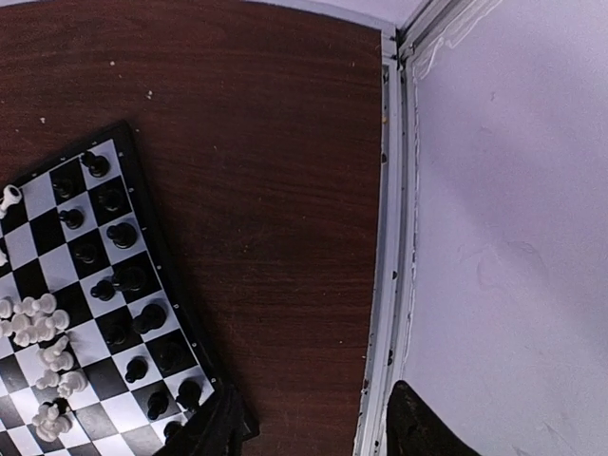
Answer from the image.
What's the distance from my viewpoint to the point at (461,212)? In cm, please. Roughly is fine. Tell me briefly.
The point at (461,212) sits 26 cm from the camera.
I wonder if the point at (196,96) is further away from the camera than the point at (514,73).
Yep.
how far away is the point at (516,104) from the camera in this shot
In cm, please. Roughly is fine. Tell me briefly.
The point at (516,104) appears at a camera distance of 20 cm.
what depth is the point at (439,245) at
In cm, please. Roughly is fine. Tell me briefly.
The distance between the lens and the point at (439,245) is 29 cm.
